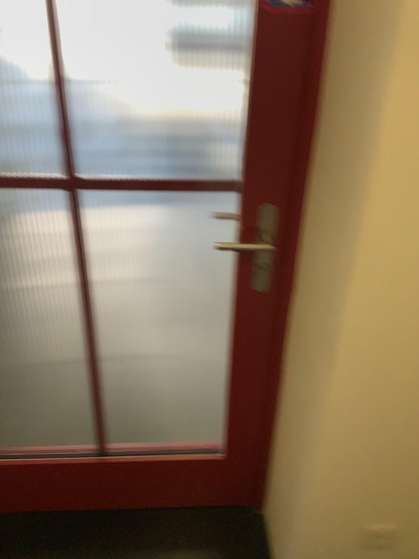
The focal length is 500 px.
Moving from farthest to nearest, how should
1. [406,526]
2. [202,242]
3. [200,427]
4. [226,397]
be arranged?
1. [202,242]
2. [200,427]
3. [226,397]
4. [406,526]

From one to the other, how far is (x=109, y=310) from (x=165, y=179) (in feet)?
5.23

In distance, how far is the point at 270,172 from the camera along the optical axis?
3.49 ft

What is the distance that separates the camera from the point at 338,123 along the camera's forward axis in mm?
826

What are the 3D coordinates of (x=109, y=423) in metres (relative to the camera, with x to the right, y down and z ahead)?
(-0.40, 0.57, 1.98)

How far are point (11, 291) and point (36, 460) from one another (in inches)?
54.8

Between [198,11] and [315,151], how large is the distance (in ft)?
1.16

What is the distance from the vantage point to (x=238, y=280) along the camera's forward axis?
1.25m

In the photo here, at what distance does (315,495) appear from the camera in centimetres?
112

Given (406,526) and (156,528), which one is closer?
(406,526)

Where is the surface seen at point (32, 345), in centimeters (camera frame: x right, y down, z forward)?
(-83, 31, 233)

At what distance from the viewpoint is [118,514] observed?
5.30 feet

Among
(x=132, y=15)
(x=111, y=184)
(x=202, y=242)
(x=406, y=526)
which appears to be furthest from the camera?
(x=202, y=242)

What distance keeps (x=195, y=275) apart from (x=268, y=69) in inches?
79.5

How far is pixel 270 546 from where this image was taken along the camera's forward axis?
4.78ft

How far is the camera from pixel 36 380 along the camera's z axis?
213 cm

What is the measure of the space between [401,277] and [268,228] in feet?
1.18

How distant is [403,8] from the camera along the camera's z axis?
0.62m

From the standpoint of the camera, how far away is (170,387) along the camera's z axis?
2.13 meters

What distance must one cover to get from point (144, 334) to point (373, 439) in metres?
1.55

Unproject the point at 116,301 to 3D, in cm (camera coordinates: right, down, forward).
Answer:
(-51, 12, 271)

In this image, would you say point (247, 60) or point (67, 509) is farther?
point (67, 509)

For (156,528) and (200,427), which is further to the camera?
(200,427)
